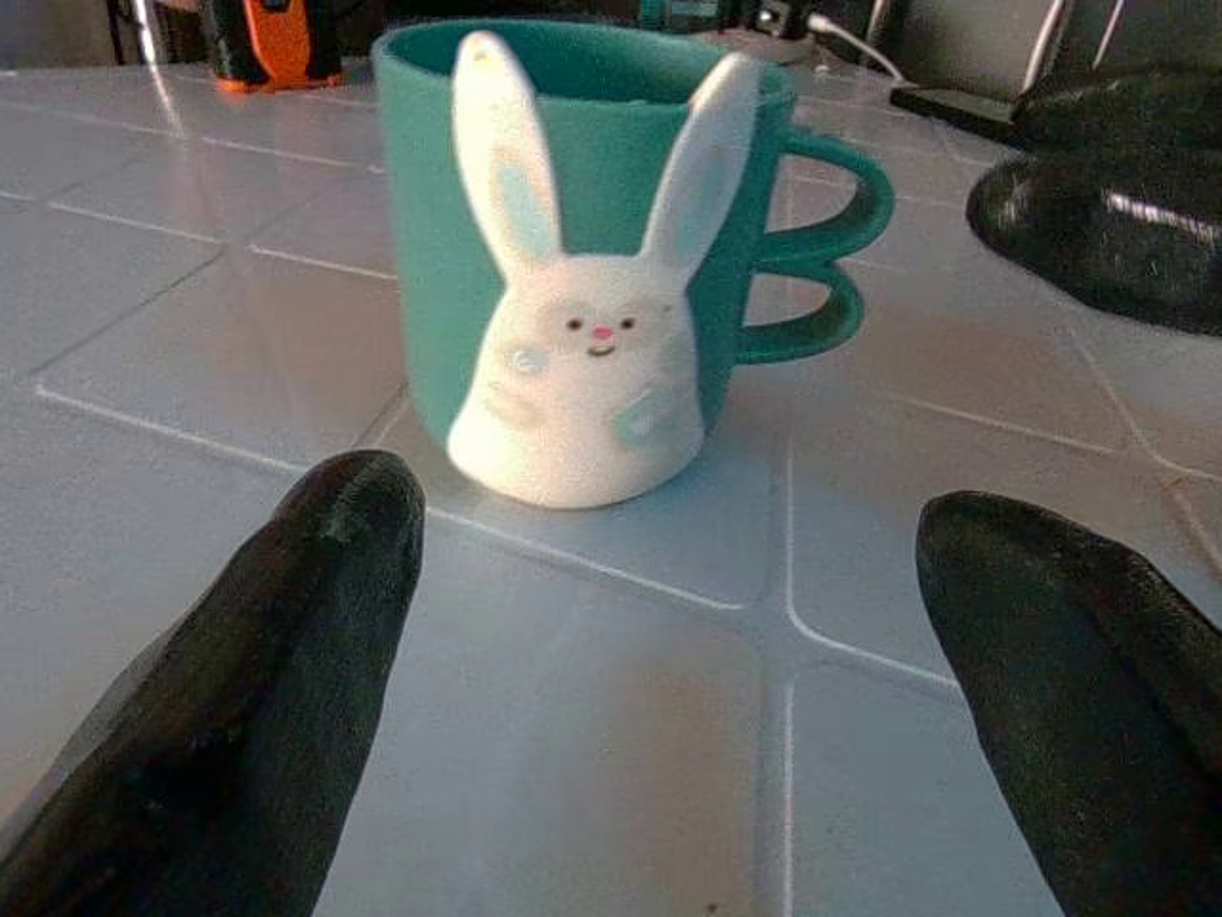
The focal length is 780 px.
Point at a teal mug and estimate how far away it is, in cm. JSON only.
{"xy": [583, 170], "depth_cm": 12.9}
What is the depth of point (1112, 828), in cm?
6.7
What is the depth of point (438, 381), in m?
0.172
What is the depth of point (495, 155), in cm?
12.9
